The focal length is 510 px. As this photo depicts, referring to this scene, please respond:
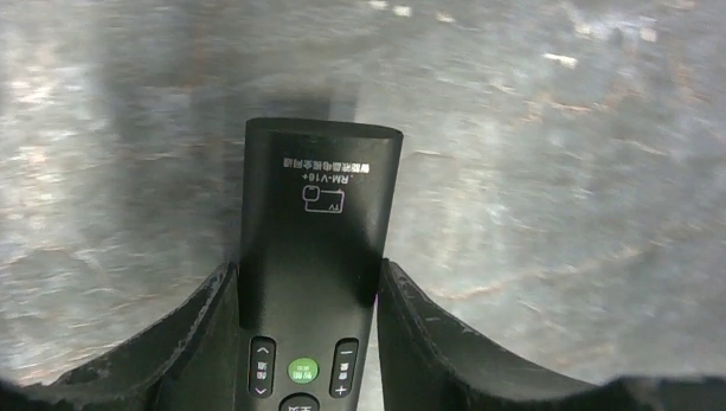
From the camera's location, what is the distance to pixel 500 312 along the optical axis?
0.202 metres

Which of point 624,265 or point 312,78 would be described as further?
point 624,265

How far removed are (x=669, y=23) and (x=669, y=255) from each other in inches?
3.84

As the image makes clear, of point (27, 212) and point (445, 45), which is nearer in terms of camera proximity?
point (27, 212)

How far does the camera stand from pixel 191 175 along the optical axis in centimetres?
13.7

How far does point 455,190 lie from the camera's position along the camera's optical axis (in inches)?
6.78

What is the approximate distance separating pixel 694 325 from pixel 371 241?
200 mm

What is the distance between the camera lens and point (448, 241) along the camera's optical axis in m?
0.179

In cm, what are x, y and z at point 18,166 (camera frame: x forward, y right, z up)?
(12.0, -8.6, 1.0)

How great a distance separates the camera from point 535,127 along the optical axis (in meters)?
0.174

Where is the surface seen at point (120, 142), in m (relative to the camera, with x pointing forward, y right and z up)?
(0.127, -0.063, 0.016)

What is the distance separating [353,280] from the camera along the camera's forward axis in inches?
5.27

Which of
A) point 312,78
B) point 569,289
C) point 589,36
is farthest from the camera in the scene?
point 569,289

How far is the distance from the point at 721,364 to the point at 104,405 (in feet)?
1.025

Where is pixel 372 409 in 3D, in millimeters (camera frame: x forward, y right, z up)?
(197, 3, -78)

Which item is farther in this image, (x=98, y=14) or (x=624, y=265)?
(x=624, y=265)

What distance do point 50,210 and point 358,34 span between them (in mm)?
95

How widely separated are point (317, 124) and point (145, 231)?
0.059 m

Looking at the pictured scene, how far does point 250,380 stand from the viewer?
14.2 cm

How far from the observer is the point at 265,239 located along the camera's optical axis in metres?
0.125

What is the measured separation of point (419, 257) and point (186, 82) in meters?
0.095

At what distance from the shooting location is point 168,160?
5.26 inches

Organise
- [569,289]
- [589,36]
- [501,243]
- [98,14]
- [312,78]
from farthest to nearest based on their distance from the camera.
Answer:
[569,289], [501,243], [589,36], [312,78], [98,14]
